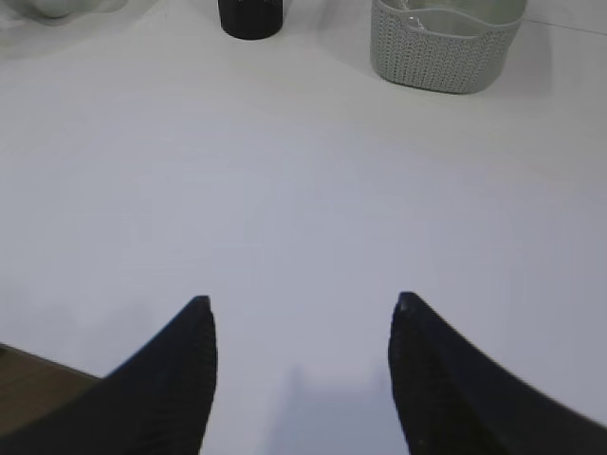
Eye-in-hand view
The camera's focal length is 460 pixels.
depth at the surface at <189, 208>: 41.3 cm
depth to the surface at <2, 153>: 44.9 cm
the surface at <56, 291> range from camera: 36.3 cm
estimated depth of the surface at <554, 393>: 32.1 cm
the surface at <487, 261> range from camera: 38.4 cm
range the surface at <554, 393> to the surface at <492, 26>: 31.4 cm
